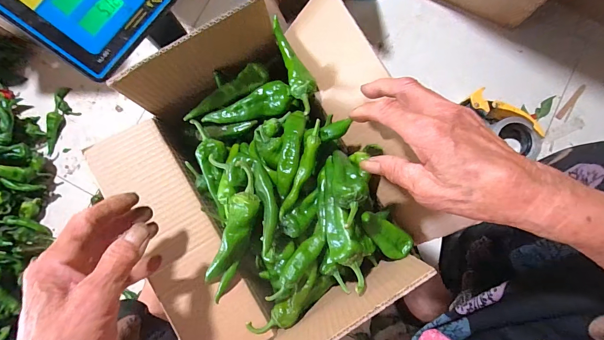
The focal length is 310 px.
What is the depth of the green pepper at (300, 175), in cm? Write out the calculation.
Edges: (317, 119), (284, 215)
True size ≈ 10.5 cm
Size in pixels = √((317 - 284)² + (215 - 119)²) = 102 px
Distance from the camera = focal length · true size / size in pixels = 310 · 10.5 / 102 = 31.9 cm
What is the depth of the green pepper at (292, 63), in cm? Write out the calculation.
Edges: (274, 15), (308, 114)
True size ≈ 11.8 cm
Size in pixels = √((308 - 274)² + (114 - 15)²) = 105 px
Distance from the camera = focal length · true size / size in pixels = 310 · 11.8 / 105 = 34.8 cm
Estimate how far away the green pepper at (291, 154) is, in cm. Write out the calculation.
Edges: (296, 111), (283, 198)
True size ≈ 9.6 cm
Size in pixels = √((296 - 283)² + (198 - 111)²) = 88 px
Distance from the camera = focal length · true size / size in pixels = 310 · 9.6 / 88 = 33.8 cm
